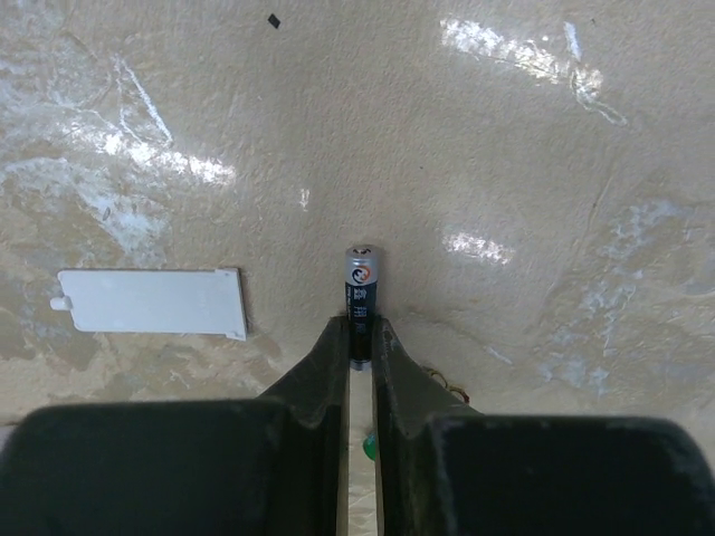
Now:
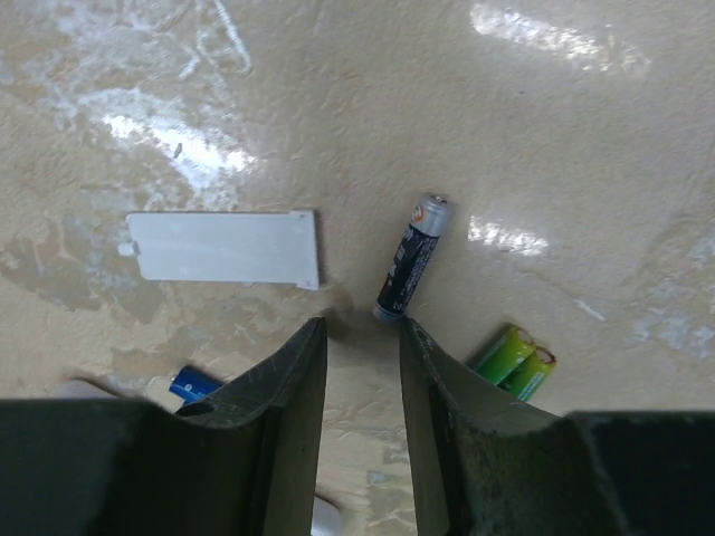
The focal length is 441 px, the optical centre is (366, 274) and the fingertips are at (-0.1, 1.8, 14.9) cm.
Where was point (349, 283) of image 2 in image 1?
[275, 333]
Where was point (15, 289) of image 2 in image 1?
out of view
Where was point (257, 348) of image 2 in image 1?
[192, 393]
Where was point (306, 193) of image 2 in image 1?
[231, 253]
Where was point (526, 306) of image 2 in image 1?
[441, 352]
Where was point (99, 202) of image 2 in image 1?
[31, 260]
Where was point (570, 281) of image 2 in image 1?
[478, 330]
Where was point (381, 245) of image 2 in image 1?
[303, 299]
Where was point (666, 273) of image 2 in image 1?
[562, 322]
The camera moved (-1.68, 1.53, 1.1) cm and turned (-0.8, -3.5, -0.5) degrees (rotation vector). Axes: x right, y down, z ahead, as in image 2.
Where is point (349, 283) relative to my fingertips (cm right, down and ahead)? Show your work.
Match in image 1: (275, 333)
Lens distortion: small
With the camera's turn undone = (275, 333) rotated by (0.8, 3.5, 0.5) degrees = (302, 325)
Disparity in x = 302 - 349 = -47 px
Pixels from centre = 302 - 366 = -64 px
Depth = (focal length · move right - pixels from centre · move ahead) / disparity = (441 · (-1.68) - (-64) · 1.1) / (-47) = (-740.88 - (-70.4)) / (-47) = -670.48 / (-47) = 14.3 cm
Right of the camera = (x - centre x) · depth / focal length = (349 - 366) · 14.3 / 441 = -0.6 cm
Down from the camera = (y - centre y) · depth / focal length = (283 - 274) · 14.3 / 441 = 0.3 cm
From the fingertips = (right, down, depth) - fingertips = (-0.6, 0.3, 14.3) - (-0.1, 1.8, 14.9) = (-0.5, -1.5, -0.6) cm
Between the fingers? maybe
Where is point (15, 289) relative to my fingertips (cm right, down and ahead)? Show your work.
Match in image 1: out of view, so can't triangulate
Depth by eye ≈ 15.8 cm
Right of the camera ≈ -12.8 cm
Down from the camera ≈ 0.5 cm
From the fingertips = (right, down, depth) - fingertips = (-12.8, 0.5, 15.8) - (-0.1, 1.8, 14.9) = (-12.7, -1.3, 0.9) cm
Between the fingers? no
